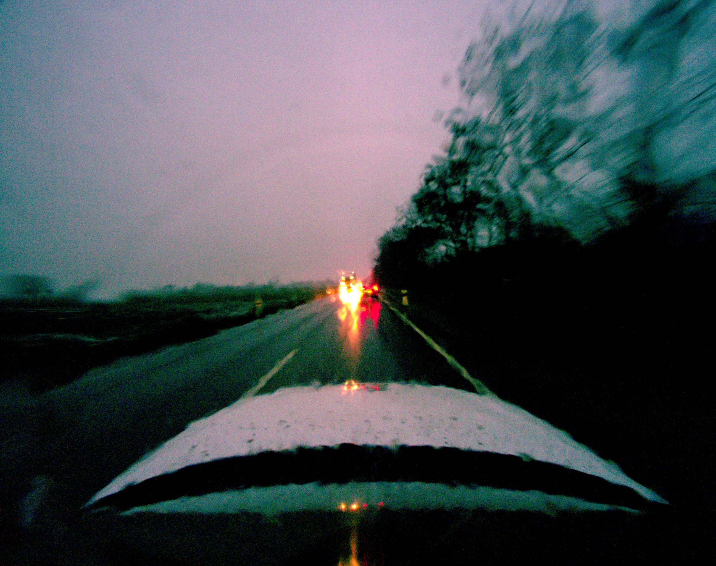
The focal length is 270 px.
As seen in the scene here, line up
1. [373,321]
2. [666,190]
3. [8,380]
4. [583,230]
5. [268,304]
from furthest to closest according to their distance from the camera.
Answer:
[373,321]
[268,304]
[583,230]
[666,190]
[8,380]

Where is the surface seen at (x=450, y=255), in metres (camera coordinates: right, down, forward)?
(7.92, -2.29, 24.23)

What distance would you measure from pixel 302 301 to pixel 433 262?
15242 millimetres

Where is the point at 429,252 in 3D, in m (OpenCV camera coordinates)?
(8.32, -3.60, 33.37)

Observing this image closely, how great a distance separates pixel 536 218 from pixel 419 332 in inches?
371

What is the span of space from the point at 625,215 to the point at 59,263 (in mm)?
20379

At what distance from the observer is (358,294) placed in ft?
75.1

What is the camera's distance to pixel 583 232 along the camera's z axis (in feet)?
35.6

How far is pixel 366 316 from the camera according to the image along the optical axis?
74.4 feet

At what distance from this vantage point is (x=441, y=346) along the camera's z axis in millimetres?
6185

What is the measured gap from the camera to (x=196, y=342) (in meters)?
8.01

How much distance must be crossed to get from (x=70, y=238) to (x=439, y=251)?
32878mm

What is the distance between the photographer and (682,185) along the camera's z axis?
990cm

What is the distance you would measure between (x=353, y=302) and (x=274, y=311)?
7.29 metres

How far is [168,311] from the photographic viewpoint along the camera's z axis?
38.4m

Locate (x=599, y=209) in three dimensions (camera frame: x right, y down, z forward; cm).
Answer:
(1032, -309, 1167)

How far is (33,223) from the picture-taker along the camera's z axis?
733cm

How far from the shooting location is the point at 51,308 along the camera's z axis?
301 inches

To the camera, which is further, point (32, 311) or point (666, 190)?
point (666, 190)

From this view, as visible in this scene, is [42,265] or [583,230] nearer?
[42,265]

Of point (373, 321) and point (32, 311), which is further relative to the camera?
point (373, 321)

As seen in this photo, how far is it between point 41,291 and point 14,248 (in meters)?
1.22

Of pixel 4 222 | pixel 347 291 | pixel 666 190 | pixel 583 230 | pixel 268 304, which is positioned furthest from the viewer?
pixel 347 291
